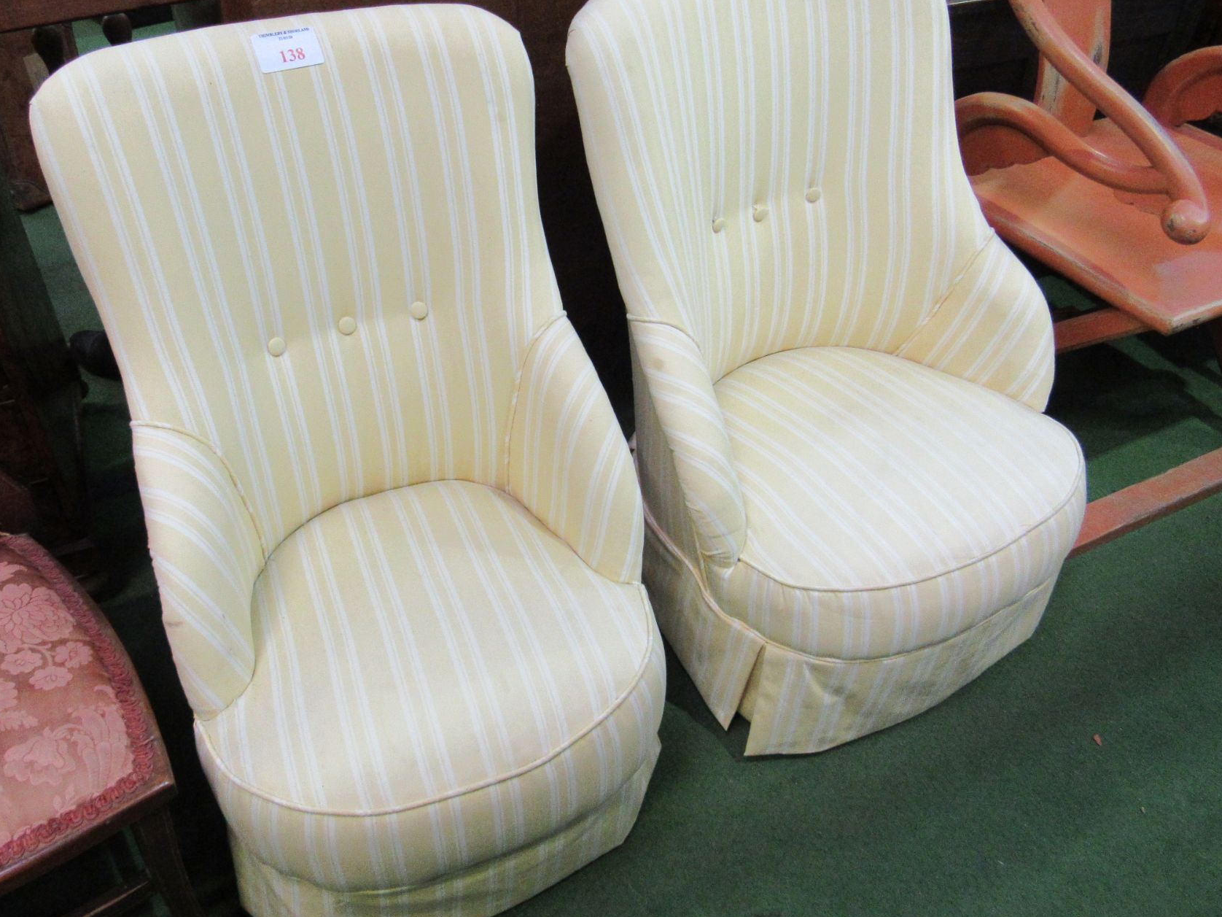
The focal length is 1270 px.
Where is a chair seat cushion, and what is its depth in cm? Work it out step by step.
Pixel: (429, 691)
Edge pixels: (214, 788), (643, 591)
Span in pixels = sqrt((643 - 214)^2 + (788 - 591)^2) = 472 px
Actual span: about 46.2 cm
Distance = focal length * actual span / span in pixels = 1270 * 46.2 / 472 = 124.3 cm
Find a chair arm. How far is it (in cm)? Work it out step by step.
Pixel: (199, 562)
Edge pixels: (171, 428), (227, 705)
Span in pixels = sqrt((227 - 171)^2 + (705 - 428)^2) = 283 px
Actual span: about 27.4 cm
Distance = focal length * actual span / span in pixels = 1270 * 27.4 / 283 = 123.0 cm
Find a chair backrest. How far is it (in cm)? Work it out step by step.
Pixel: (313, 242)
Edge pixels: (154, 40), (499, 481)
Span in pixels = sqrt((499 - 154)^2 + (481 - 40)^2) = 560 px
Actual span: about 57.7 cm
Distance = focal length * actual span / span in pixels = 1270 * 57.7 / 560 = 130.9 cm
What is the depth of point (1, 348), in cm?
156.3
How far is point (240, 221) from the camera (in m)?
1.278
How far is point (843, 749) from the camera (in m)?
1.612
